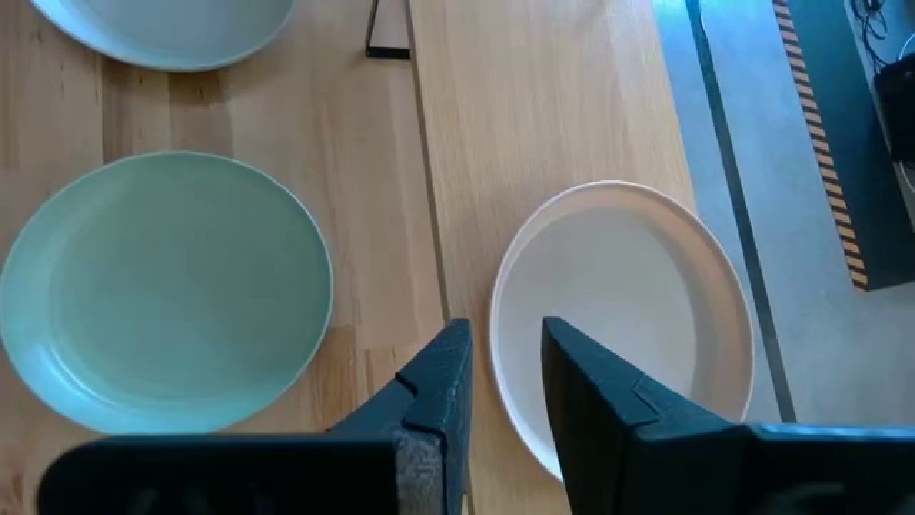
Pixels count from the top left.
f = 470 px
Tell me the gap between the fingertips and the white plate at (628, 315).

0.213 m

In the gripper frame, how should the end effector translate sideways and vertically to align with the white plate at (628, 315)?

0.094 m right, 0.084 m down

